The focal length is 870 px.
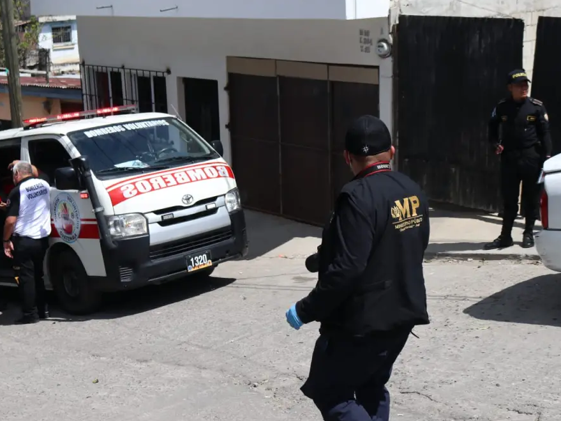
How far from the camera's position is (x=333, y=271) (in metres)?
3.81

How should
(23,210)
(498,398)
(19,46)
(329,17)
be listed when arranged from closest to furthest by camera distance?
1. (498,398)
2. (23,210)
3. (329,17)
4. (19,46)

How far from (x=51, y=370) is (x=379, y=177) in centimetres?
414

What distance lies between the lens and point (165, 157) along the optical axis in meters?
9.18

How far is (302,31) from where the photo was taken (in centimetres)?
1187

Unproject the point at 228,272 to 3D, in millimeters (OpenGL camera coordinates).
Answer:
(-616, -738, -10345)

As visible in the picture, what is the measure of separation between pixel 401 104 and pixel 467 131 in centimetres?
95

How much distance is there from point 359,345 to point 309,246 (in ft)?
24.3

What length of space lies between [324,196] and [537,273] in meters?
4.50

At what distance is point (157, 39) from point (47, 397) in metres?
8.97

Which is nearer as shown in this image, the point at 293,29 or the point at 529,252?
the point at 529,252

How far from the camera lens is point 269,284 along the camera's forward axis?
9.40 meters

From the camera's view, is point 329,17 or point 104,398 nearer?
point 104,398

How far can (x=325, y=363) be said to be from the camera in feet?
13.2

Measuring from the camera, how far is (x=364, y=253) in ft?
12.5

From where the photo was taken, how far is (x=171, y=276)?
861cm

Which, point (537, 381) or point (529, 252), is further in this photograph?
point (529, 252)

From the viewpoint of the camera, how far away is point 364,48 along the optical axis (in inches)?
437

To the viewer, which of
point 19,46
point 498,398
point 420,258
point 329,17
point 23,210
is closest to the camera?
point 420,258

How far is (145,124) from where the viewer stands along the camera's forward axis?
942 cm

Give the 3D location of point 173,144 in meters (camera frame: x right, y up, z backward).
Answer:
(-1.16, 0.71, -9.43)

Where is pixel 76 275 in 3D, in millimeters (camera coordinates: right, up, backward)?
(-2091, -666, -8865)

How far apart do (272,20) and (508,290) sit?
608cm
